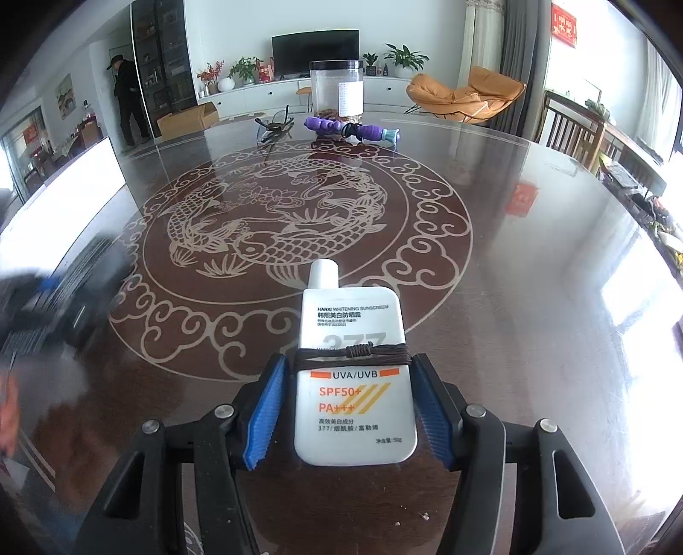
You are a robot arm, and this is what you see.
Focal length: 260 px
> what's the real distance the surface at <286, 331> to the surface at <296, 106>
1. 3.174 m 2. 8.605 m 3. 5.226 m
1. 3.174 m
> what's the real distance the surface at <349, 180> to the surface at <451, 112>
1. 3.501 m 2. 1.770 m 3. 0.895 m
2. 1.770 m
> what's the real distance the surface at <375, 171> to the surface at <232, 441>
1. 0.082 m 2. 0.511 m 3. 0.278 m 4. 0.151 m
3. 0.278 m
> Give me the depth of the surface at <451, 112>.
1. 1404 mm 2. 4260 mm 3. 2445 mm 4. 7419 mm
1. 1404 mm
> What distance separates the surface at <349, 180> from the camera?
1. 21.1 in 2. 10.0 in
2. 10.0 in
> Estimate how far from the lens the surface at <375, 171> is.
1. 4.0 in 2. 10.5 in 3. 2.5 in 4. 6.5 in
2. 10.5 in
